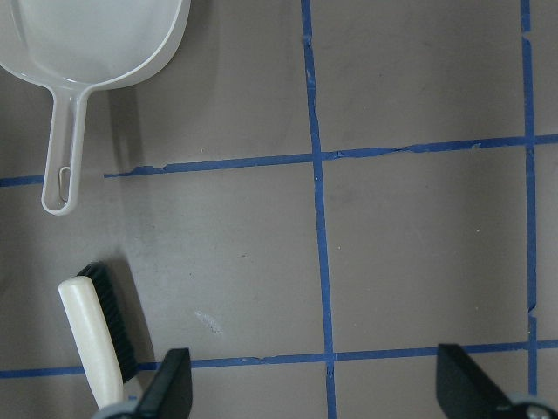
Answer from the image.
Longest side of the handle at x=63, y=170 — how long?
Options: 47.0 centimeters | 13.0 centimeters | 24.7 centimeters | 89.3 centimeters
13.0 centimeters
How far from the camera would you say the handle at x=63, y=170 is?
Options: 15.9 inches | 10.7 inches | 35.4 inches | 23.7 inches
15.9 inches
